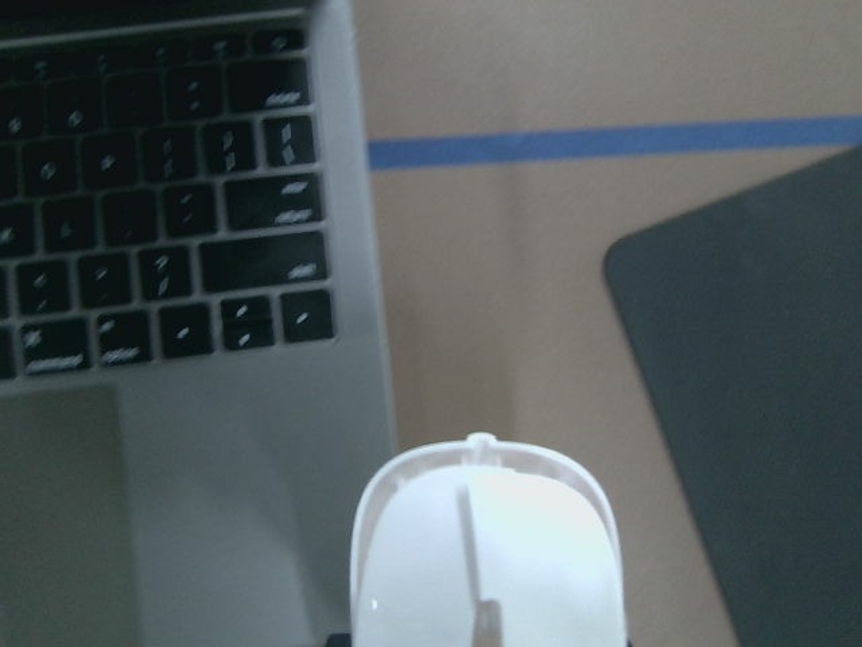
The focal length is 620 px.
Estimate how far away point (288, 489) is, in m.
0.206
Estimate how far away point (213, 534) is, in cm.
20.5
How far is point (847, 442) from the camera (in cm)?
21.7
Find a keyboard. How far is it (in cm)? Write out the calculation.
Location: (163, 225)
Edge pixels: (140, 35), (168, 360)
Span in the image = √((168 - 140)² + (360 - 35)²) = 326 px
Real span ≈ 10.8 cm
Depth = focal length × real span / span in the image = 620 × 10.8 / 326 = 20.5 cm
